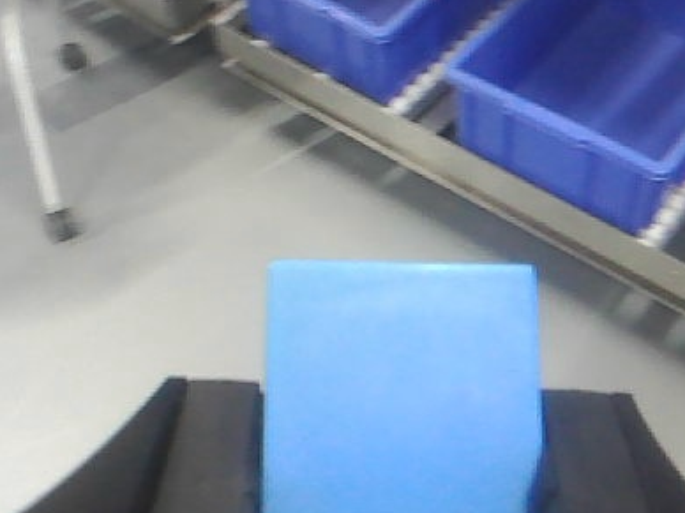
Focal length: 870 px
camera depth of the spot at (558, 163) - 1.2 m
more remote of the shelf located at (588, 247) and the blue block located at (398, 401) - the shelf
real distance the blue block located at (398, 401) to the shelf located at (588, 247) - 1.2 m
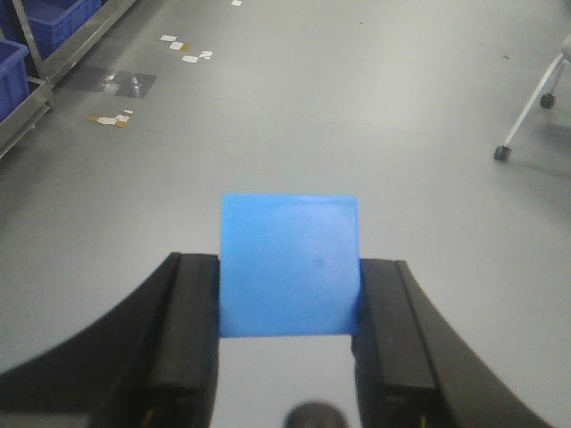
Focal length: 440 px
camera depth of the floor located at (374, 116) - 1.8 m
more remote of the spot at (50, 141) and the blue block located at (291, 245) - the spot at (50, 141)
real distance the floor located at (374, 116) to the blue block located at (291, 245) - 1.8 m
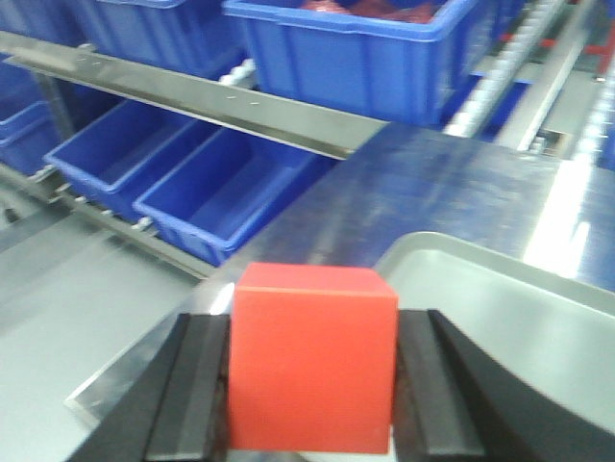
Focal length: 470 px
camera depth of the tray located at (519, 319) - 0.4 m
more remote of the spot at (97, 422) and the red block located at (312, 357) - the spot at (97, 422)
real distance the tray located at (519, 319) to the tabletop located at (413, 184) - 0.2 m
